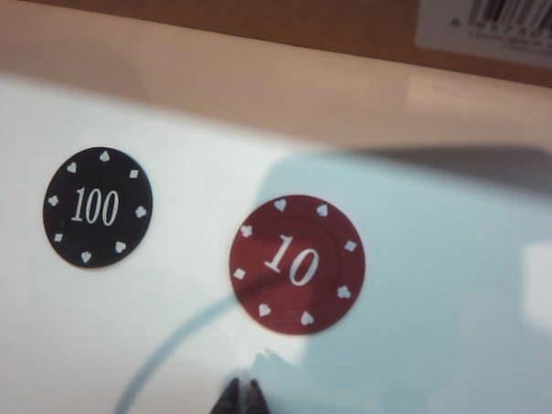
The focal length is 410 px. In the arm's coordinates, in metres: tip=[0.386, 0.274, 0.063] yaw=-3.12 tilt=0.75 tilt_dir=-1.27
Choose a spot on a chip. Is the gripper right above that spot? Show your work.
Chip: at (297, 263)
Going straight down, the gripper lands at: (269, 364)
Offset right in the picture ≈ 0.008 m
Offset up in the picture ≈ 0.028 m
Picture right, in the arm's axes = (cos(yaw), sin(yaw)) = (cos(-3.12), sin(-3.12)) = (-1.000, -0.022)
Picture up, in the arm's axes = (-sin(yaw), cos(yaw)) = (0.022, -1.000)
Move = offset right · picture right + offset up · picture up = 0.008 · (-1.000, -0.022) + 0.028 · (0.022, -1.000) = (-0.007, -0.028) m
Target = tip + move = (0.386, 0.274) + (-0.007, -0.028) = (0.379, 0.246) m
Distance to move = √((-0.007)² + (-0.028)²) = 0.029 m
Lined up (within 0.02 m)? 0.029 ≥ 0.02, so no
